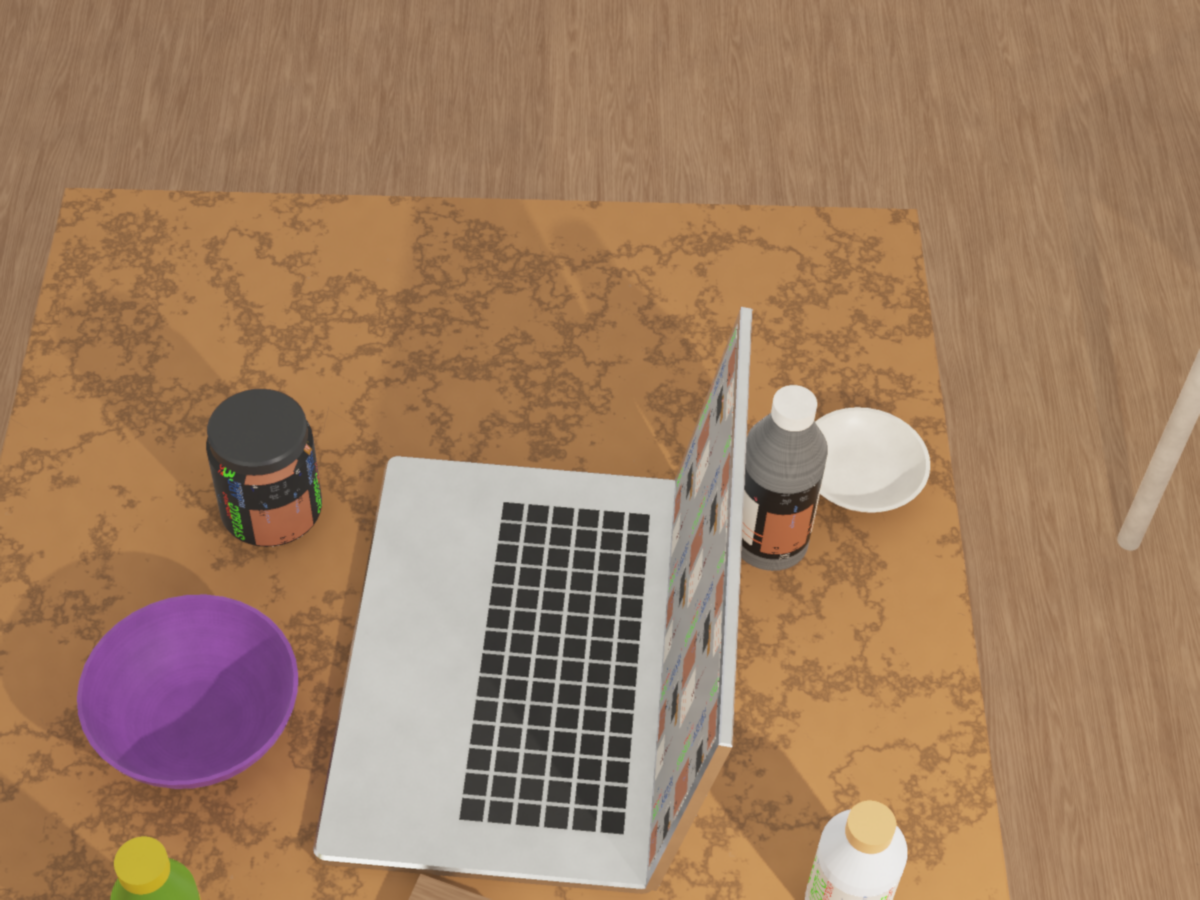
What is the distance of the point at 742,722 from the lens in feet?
4.428

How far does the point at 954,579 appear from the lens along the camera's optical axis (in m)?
1.429

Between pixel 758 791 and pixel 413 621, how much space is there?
27.4 cm

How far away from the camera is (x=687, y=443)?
1.498 meters

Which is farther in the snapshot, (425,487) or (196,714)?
(425,487)

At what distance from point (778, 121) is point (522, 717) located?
162.4 cm

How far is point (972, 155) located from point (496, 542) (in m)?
1.545

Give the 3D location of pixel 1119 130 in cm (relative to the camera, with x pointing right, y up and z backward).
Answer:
(75.8, 46.6, -279.2)

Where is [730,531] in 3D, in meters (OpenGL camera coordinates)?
(0.081, -0.051, -1.188)

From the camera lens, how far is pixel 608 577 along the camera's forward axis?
1404 millimetres

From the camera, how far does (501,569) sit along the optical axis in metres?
1.405

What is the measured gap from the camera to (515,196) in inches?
105.19

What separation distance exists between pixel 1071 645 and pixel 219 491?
1220 mm

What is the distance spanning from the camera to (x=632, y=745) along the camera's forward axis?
4.338 ft

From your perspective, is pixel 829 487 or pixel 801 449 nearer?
pixel 801 449

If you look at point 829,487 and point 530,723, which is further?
point 829,487

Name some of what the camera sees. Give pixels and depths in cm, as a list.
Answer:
- bowl (872, 460): 148.8 cm

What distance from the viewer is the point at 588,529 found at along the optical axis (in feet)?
4.694
